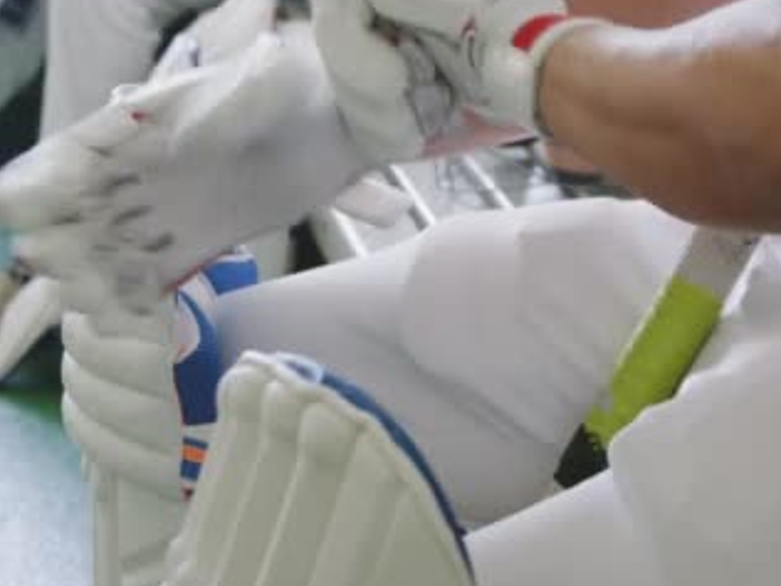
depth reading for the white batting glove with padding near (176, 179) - 131.1 cm.
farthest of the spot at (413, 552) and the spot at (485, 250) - The spot at (485, 250).
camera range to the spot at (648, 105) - 110.0 cm.
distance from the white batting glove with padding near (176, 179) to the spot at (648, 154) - 32.8 cm.
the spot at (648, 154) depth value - 110.8 cm.
